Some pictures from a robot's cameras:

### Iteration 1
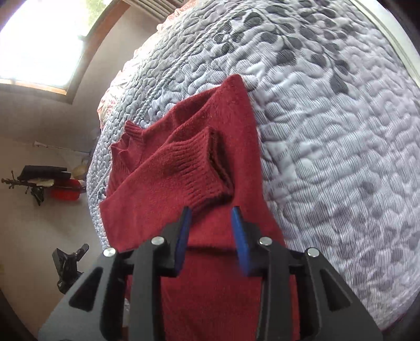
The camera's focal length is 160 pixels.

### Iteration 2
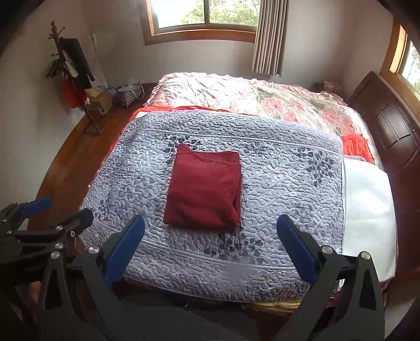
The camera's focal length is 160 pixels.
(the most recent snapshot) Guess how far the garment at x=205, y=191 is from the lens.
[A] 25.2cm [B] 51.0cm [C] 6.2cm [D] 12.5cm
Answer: [B]
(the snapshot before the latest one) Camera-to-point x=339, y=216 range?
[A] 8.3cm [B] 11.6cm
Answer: [B]
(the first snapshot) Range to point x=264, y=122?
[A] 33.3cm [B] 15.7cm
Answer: [B]
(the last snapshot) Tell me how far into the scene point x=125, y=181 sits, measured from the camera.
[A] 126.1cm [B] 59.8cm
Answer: [B]
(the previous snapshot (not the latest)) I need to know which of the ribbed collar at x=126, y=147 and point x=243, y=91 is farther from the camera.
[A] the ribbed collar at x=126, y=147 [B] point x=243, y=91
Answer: [A]
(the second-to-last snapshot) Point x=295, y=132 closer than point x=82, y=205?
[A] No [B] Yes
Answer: [B]
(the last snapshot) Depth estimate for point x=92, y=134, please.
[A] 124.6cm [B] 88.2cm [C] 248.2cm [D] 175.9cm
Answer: [D]
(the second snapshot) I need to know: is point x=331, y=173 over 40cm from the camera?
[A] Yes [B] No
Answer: [A]
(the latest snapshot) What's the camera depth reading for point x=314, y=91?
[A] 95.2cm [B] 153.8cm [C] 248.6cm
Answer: [B]
